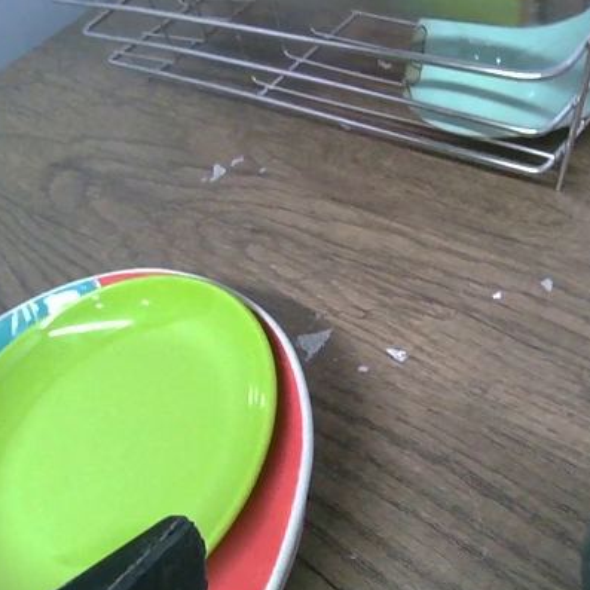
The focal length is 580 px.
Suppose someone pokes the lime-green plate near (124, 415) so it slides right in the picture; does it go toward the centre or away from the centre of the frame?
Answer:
toward the centre
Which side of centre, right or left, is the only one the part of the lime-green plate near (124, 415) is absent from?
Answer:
right
